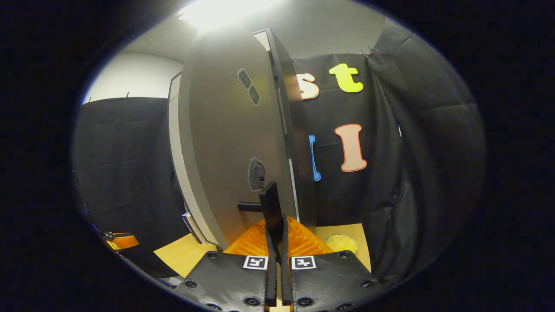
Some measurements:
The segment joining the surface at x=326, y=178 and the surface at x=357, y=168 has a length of 209 millimetres.
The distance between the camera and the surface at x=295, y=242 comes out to 89 millimetres.
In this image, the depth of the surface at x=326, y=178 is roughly 806 millimetres.
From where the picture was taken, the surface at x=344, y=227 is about 733 millimetres away.
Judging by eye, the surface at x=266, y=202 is 113 millimetres from the camera.
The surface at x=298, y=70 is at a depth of 777 millimetres.
